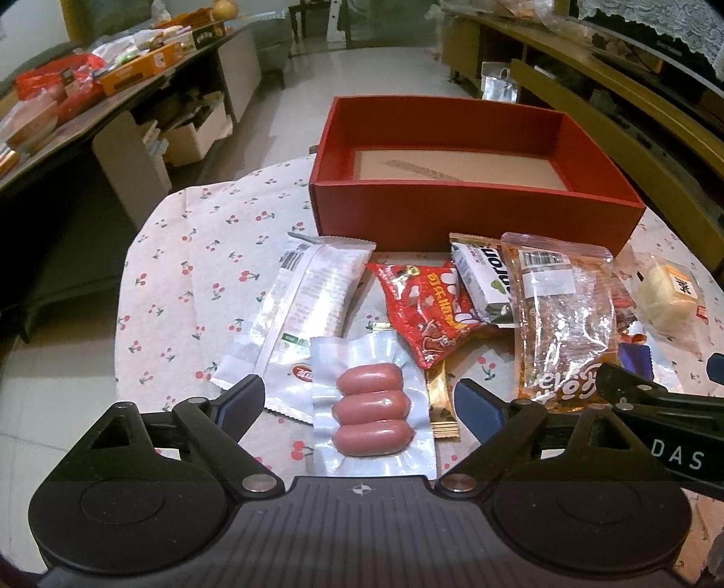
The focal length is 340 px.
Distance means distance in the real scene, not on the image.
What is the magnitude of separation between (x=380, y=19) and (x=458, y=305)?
272.7cm

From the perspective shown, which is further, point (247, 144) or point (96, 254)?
point (247, 144)

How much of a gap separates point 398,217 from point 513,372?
0.137 m

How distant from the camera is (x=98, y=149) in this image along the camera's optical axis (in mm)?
295

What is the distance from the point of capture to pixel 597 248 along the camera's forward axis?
7.96 inches

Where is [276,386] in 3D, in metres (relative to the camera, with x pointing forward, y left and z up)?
(0.201, 0.053, -0.050)

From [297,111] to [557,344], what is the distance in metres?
1.320

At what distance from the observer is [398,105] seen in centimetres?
32.9

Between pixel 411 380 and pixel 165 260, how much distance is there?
239 millimetres

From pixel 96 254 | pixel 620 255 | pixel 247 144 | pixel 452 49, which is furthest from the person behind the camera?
pixel 452 49

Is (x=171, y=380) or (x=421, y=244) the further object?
(x=421, y=244)

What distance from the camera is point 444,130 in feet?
1.150

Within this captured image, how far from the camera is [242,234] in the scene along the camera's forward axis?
0.977 ft

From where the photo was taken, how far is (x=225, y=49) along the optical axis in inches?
29.50

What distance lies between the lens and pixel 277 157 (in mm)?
935

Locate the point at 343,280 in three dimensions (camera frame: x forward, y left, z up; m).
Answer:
(0.232, 0.012, 0.017)

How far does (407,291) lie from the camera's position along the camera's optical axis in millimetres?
207

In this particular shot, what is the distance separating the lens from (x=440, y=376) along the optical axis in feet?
0.649

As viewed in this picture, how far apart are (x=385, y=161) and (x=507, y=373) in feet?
0.860

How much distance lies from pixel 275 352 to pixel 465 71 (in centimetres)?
139.3

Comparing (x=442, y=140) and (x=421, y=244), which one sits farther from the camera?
(x=442, y=140)

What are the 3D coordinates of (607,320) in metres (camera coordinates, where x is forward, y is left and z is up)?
(0.166, -0.150, -0.009)

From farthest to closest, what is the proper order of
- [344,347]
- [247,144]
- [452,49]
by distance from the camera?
[452,49] > [247,144] > [344,347]
